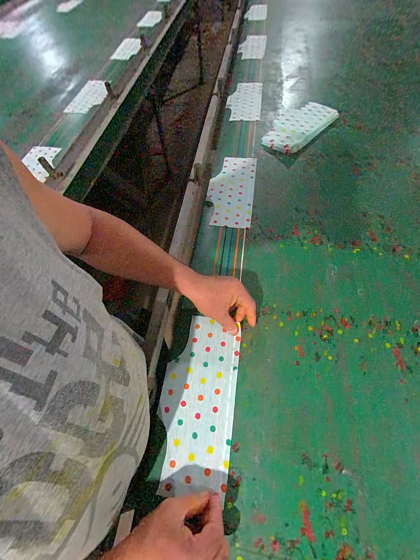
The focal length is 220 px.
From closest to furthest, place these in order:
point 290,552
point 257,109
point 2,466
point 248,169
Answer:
point 2,466 < point 290,552 < point 248,169 < point 257,109

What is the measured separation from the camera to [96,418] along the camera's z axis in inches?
9.22

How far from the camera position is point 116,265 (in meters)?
0.38

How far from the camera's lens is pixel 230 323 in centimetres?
41.6

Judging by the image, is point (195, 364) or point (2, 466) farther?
point (195, 364)

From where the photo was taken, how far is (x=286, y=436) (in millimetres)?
361

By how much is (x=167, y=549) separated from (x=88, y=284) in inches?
12.85

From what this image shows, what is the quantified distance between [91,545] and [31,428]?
19.1 cm

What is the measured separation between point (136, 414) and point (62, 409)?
11.6 centimetres

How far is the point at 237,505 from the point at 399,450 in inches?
10.78

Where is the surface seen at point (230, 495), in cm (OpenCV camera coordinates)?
(3.1, 32.5, 32.6)

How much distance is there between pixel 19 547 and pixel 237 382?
0.30 meters

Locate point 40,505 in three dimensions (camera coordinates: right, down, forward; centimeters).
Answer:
(-14.8, 19.7, 18.9)

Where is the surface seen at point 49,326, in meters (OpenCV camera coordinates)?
(-0.150, 0.044, 0.203)

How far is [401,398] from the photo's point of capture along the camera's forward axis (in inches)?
15.01

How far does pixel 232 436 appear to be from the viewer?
0.36 m

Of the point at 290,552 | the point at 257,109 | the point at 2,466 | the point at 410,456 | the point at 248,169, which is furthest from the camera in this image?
the point at 257,109

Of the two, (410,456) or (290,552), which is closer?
(290,552)

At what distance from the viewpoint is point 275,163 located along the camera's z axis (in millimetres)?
725

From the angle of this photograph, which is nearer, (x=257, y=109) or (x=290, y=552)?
(x=290, y=552)

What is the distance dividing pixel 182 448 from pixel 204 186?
2.104 ft

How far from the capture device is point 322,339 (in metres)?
0.43

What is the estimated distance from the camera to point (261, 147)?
2.455ft
